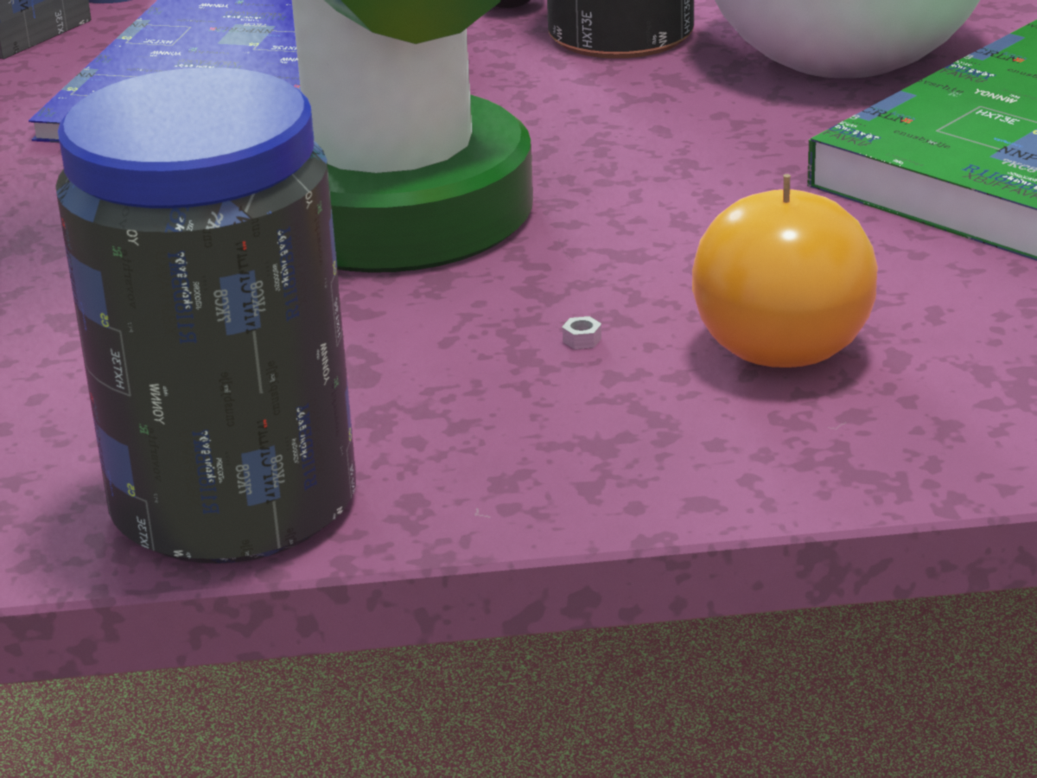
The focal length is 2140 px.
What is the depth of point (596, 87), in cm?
102.9
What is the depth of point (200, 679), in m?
1.919
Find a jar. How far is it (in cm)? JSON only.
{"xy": [208, 311], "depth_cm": 64.1}
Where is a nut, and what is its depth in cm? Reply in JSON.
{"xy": [582, 333], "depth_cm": 80.4}
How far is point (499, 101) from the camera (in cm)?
101.9
